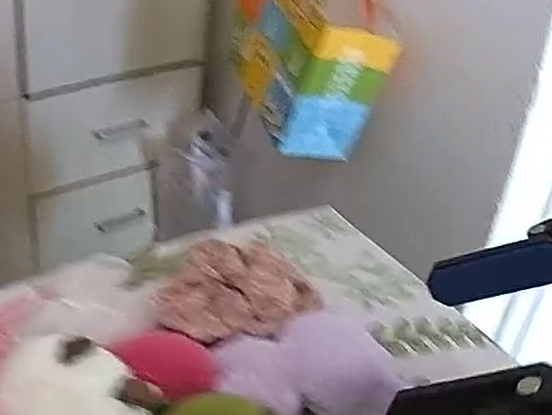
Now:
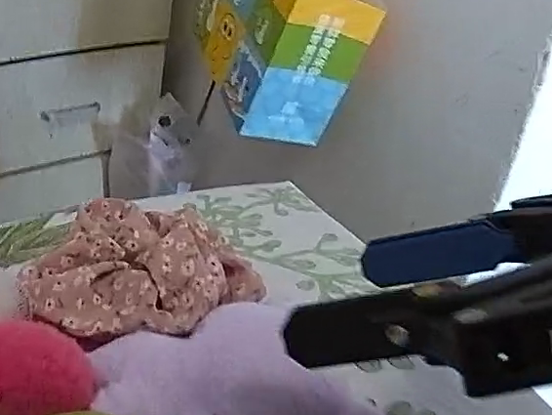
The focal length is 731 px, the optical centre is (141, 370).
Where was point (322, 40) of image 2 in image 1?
[346, 70]
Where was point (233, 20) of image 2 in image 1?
[267, 50]
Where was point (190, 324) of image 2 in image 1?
[275, 329]
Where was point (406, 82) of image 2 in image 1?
[419, 104]
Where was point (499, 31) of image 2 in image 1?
[497, 61]
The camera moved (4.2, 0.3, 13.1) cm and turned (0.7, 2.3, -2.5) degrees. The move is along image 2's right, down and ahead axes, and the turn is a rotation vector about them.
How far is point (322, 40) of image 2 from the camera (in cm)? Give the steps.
In image 1: (346, 70)
Lens distortion: too large to triangulate
Depth ≈ 68.2 cm
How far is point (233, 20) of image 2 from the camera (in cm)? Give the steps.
In image 1: (267, 50)
Lens distortion: too large to triangulate
Depth ≈ 77.6 cm
